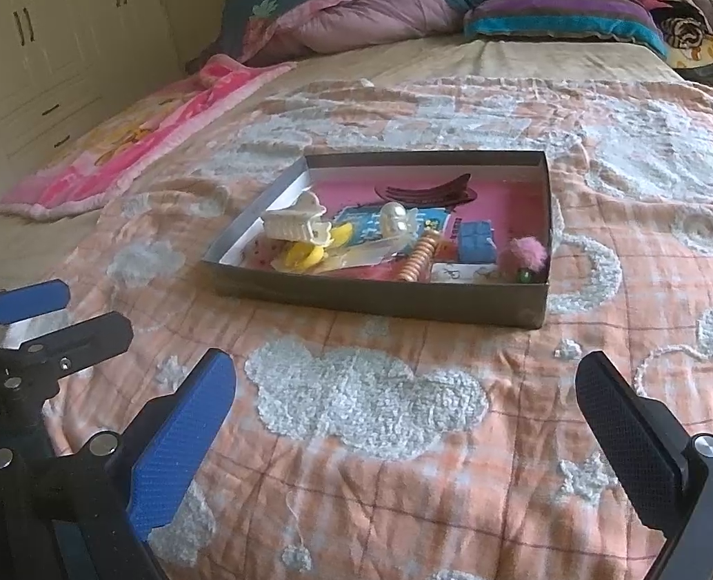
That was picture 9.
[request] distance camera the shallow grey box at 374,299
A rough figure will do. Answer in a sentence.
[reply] From the lens, the shallow grey box at 374,299 is about 0.32 metres away.
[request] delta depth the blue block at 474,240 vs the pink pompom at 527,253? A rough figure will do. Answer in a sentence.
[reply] Along the optical axis, the blue block at 474,240 is offset behind the pink pompom at 527,253 by 0.05 metres.
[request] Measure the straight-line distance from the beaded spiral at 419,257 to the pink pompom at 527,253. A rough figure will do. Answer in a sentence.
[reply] Between the beaded spiral at 419,257 and the pink pompom at 527,253, the distance is 0.10 metres.
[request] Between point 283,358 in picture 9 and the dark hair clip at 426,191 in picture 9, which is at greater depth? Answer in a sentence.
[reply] Between the dark hair clip at 426,191 in picture 9 and point 283,358 in picture 9, the one that lies farther from the camera is the dark hair clip at 426,191 in picture 9.
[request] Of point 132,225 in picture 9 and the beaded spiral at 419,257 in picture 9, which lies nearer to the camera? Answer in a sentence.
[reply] Between the beaded spiral at 419,257 in picture 9 and point 132,225 in picture 9, the nearer to the camera turns out to be the beaded spiral at 419,257 in picture 9.
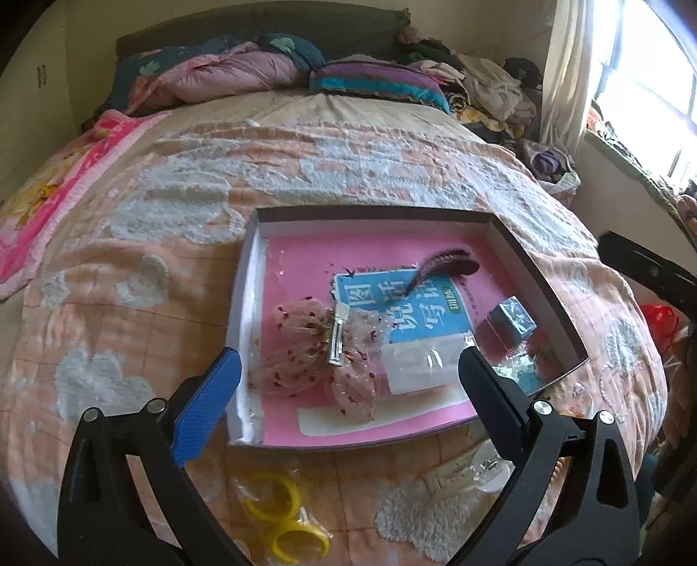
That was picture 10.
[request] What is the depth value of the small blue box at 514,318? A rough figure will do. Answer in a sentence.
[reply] The distance between the camera and the small blue box at 514,318 comes out to 0.21 metres.
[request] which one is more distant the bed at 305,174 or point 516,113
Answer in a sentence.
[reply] Of the bed at 305,174 and point 516,113, the more distant from the viewpoint is point 516,113.
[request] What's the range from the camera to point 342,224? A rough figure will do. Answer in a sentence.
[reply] Relative to the camera, point 342,224 sits at a depth of 0.29 metres.
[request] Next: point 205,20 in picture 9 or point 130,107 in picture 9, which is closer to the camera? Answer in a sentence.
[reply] Comparing point 205,20 in picture 9 and point 130,107 in picture 9, the smaller distance from the camera belongs to point 130,107 in picture 9.
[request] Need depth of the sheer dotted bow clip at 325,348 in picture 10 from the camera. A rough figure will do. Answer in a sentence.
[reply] The distance between the lens and the sheer dotted bow clip at 325,348 in picture 10 is 0.17 metres.
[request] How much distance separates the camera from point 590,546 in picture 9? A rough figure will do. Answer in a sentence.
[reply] Measured from the camera, point 590,546 in picture 9 is 0.17 metres away.
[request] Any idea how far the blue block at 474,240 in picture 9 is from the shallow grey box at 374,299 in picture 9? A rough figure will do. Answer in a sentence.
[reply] From the blue block at 474,240 in picture 9 to the shallow grey box at 374,299 in picture 9 it is 0.10 metres.
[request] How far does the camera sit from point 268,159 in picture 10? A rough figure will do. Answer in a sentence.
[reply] From where the picture was taken, point 268,159 in picture 10 is about 0.42 metres away.
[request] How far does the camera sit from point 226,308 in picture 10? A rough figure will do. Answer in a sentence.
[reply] From the lens, point 226,308 in picture 10 is about 0.22 metres away.
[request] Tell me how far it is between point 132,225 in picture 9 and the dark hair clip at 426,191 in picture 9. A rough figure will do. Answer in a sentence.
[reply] The distance separating point 132,225 in picture 9 and the dark hair clip at 426,191 in picture 9 is roughly 0.44 metres.
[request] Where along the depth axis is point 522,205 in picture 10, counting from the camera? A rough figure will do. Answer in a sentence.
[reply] The camera depth at point 522,205 in picture 10 is 0.44 metres.
